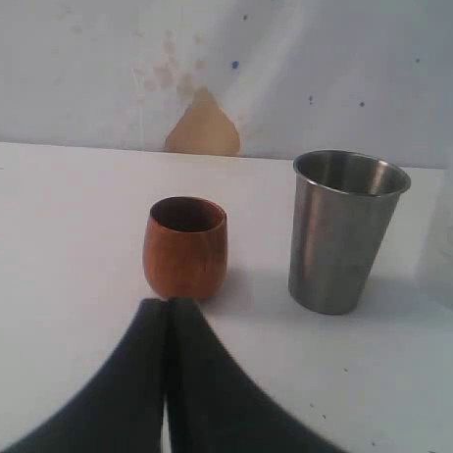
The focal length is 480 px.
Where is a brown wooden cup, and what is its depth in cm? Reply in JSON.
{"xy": [185, 244], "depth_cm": 37.3}
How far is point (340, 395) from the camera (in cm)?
32.8
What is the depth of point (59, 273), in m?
0.445
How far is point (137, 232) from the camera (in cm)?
51.5
